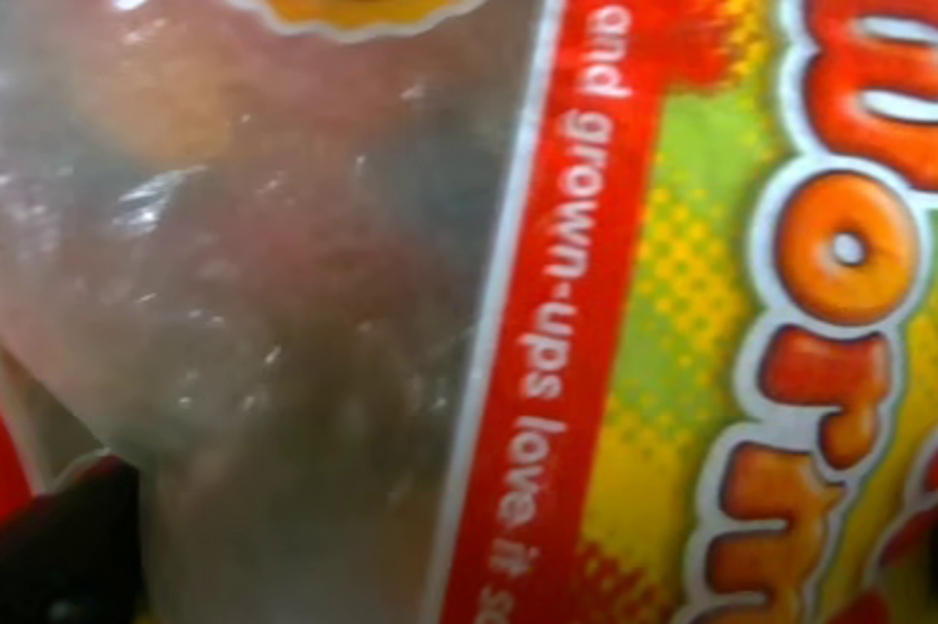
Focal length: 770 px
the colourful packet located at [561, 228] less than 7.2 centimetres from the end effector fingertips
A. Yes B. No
A
